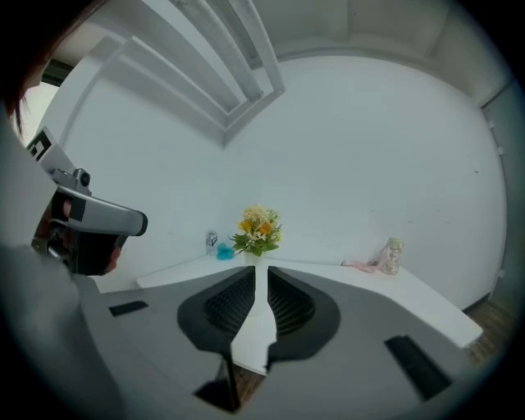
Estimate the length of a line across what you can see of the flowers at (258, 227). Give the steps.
Physical size ≈ 11.4 cm
Opposite edges: (254, 254), (261, 207)
Apparent size = sqrt((261 - 254)^2 + (254 - 207)^2) = 48 px
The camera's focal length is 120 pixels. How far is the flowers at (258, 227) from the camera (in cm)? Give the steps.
Distance = focal length * physical size / apparent size = 120 * 11.4 / 48 = 28.5 cm
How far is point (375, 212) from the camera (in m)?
0.549
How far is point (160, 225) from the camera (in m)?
0.504
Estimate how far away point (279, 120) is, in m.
0.772
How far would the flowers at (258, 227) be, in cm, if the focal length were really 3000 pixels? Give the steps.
Distance = focal length * physical size / apparent size = 3000 * 11.4 / 48 = 712.5 cm
